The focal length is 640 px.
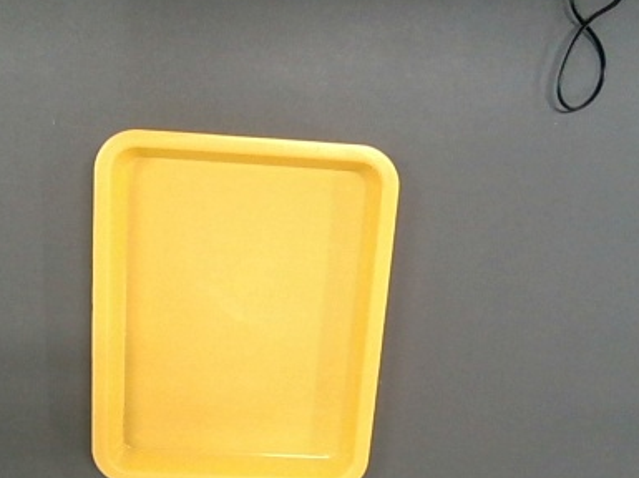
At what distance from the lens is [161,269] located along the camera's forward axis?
0.586 m

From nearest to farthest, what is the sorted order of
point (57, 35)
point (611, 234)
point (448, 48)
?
point (57, 35) < point (448, 48) < point (611, 234)

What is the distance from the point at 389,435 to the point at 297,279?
0.186m

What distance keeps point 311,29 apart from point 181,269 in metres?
0.242

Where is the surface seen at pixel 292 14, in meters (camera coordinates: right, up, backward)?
(-0.024, 0.193, -0.575)

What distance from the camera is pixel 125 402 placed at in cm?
59.8

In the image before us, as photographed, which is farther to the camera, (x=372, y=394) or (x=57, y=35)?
(x=372, y=394)

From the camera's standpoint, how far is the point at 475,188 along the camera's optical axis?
0.616 metres

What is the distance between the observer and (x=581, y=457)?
2.190ft

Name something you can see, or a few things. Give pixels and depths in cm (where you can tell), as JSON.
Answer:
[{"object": "yellow tray", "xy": [244, 312], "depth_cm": 60.2}, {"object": "black cable", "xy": [585, 24]}]

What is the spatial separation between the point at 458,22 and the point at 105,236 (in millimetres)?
361

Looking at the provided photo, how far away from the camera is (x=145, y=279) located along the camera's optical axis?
1.919 ft

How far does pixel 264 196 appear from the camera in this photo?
59.0 cm

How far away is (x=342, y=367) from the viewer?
623 mm

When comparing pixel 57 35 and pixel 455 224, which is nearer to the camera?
pixel 57 35

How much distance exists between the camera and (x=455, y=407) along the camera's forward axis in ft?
2.111

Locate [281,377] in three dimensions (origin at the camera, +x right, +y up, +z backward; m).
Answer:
(-0.037, -0.135, -0.616)

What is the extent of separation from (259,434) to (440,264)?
0.240 meters
